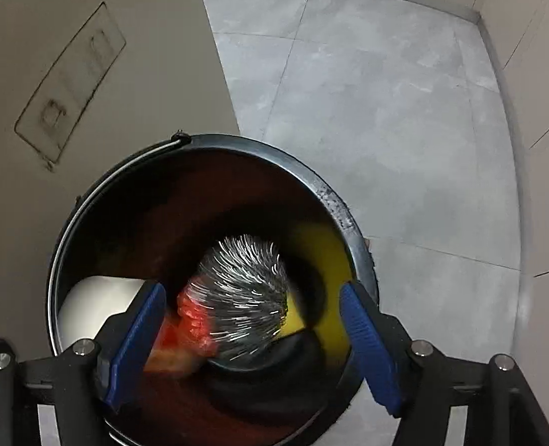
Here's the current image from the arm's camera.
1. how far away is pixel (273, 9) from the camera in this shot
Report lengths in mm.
1211 mm.
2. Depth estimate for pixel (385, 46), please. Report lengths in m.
1.106 m.
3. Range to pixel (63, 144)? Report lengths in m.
0.282 m.
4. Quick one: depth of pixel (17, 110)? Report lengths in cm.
20.4 cm.
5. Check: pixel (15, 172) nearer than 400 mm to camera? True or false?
True.
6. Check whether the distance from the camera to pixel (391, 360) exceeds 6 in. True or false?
False.
